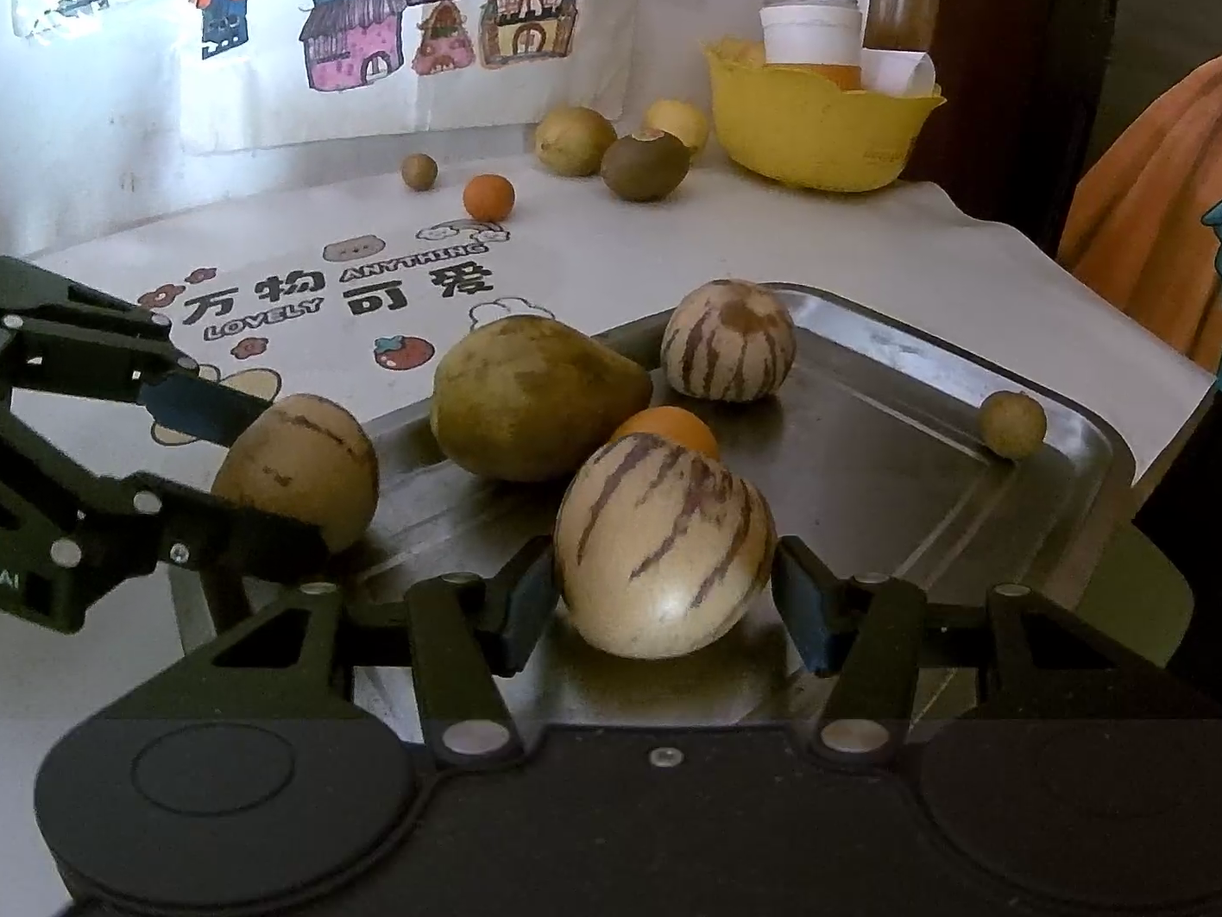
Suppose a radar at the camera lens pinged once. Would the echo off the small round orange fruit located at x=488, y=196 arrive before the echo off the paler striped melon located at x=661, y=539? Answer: no
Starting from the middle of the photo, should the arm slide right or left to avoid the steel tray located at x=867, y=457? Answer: left
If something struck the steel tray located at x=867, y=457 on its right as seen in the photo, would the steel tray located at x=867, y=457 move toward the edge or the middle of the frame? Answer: the middle
